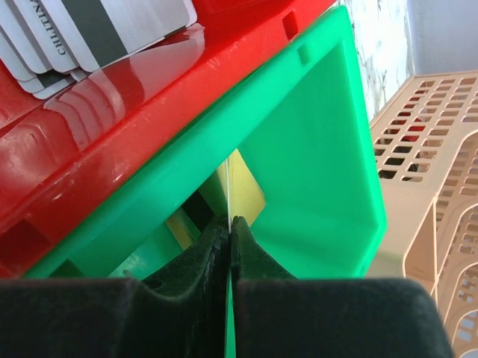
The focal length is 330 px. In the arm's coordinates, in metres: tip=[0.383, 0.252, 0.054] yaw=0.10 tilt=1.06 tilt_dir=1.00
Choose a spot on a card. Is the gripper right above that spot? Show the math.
Card: at (109, 27)
Going straight down, the gripper lands at: (200, 215)
Offset right in the picture ≈ -0.046 m
Offset up in the picture ≈ 0.078 m
Picture right, in the arm's axes = (cos(yaw), sin(yaw)) = (cos(0.10), sin(0.10)) = (0.995, 0.100)
Picture up, in the arm's axes = (-sin(yaw), cos(yaw)) = (-0.100, 0.995)
Move = offset right * picture right + offset up * picture up = -0.046 * (0.995, 0.100) + 0.078 * (-0.100, 0.995) = (-0.054, 0.073) m
New position = tip + move = (0.383, 0.252) + (-0.054, 0.073) = (0.329, 0.325) m
Distance to move = sqrt((-0.054)^2 + 0.073^2) = 0.091 m
Lined up (within 0.02 m)? 0.091 >= 0.02, so no
